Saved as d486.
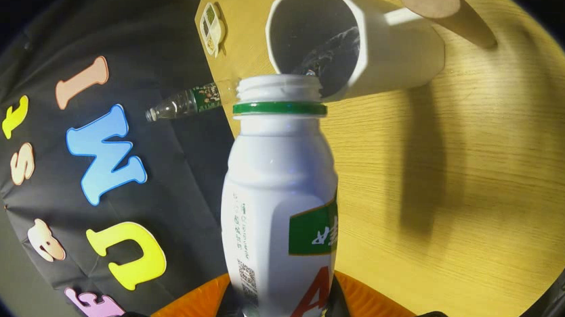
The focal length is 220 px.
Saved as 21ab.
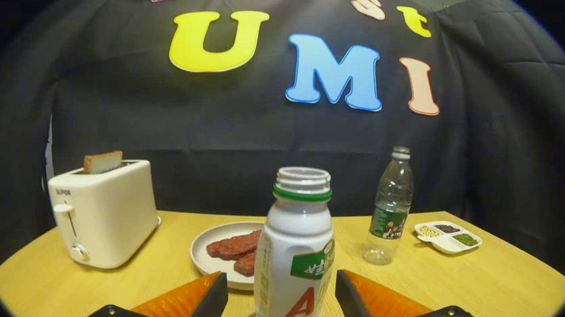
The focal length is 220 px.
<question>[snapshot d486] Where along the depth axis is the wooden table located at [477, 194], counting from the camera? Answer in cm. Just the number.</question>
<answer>15.7</answer>
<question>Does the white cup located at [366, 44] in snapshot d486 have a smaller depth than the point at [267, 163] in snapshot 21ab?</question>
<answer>Yep.</answer>
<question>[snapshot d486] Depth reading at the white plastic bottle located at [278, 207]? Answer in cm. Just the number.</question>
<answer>8.0</answer>
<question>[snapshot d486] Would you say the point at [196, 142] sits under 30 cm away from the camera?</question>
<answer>Nope.</answer>
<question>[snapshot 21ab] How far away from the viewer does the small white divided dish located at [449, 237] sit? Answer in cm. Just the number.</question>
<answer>36.0</answer>
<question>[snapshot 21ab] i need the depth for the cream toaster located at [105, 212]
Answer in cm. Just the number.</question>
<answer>22.3</answer>
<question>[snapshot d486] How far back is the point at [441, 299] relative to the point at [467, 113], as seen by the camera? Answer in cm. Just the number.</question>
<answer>6.3</answer>
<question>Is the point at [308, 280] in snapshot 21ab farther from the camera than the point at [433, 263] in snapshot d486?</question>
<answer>Nope.</answer>
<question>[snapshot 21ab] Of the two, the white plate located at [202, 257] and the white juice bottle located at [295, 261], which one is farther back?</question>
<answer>white plate</answer>
